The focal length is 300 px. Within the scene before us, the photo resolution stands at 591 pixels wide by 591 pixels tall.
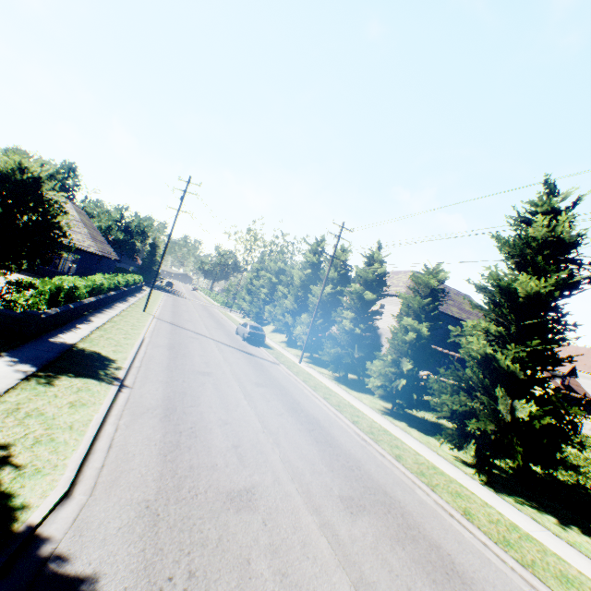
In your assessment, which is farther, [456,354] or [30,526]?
[456,354]

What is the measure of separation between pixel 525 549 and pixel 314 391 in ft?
32.4

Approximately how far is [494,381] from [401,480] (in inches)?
250

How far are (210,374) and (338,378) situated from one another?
38.3ft

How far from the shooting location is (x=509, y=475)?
1249 cm

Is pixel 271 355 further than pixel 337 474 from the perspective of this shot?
Yes

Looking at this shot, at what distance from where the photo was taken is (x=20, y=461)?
16.1 feet

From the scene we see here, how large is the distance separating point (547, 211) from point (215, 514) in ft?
51.6

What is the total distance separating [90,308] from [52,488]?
1628 cm

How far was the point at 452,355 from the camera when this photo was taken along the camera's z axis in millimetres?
27031

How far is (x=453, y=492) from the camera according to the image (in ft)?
29.3

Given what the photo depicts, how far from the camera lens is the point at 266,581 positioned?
4270 mm

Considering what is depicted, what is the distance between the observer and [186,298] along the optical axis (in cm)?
5650

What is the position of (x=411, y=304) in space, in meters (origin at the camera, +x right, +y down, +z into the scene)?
(6.62, 0.50, 16.88)

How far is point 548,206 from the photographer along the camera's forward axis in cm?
1223

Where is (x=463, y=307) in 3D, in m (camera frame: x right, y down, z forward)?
(19.51, 1.34, 34.41)

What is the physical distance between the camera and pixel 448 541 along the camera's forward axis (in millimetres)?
6625

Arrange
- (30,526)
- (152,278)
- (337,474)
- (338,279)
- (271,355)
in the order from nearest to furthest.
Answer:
1. (30,526)
2. (337,474)
3. (271,355)
4. (338,279)
5. (152,278)

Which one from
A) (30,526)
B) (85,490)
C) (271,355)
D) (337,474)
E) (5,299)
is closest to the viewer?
(30,526)

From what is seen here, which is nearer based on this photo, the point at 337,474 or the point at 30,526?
the point at 30,526

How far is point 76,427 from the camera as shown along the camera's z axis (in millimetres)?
6297

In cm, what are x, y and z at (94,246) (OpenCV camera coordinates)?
(-1933, -475, 2844)

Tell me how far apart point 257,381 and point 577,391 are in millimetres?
50126
